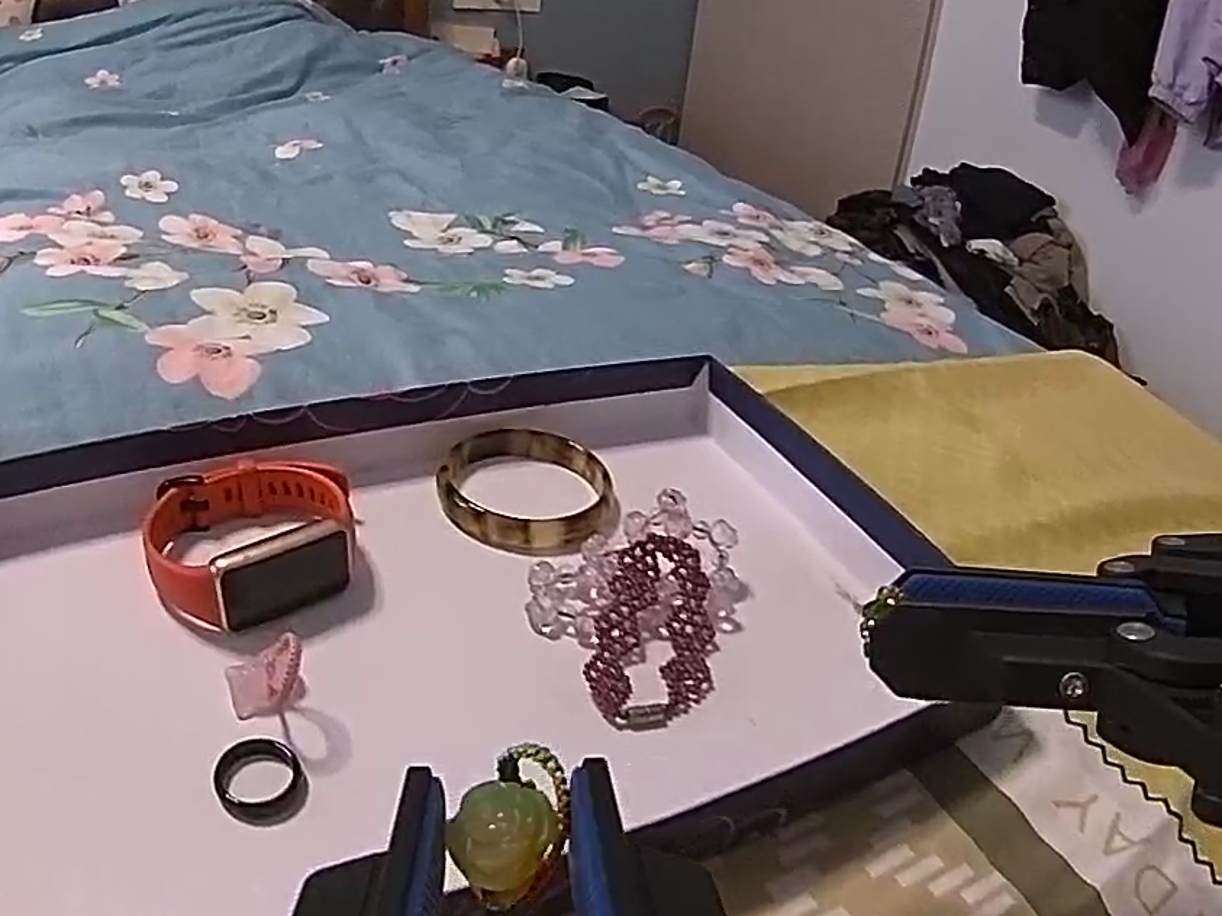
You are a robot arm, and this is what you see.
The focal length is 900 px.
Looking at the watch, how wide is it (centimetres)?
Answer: The estimated width of the watch is 6 cm.
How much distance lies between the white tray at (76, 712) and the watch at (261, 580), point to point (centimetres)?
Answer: The Euclidean distance from the white tray at (76, 712) to the watch at (261, 580) measures 6 cm.
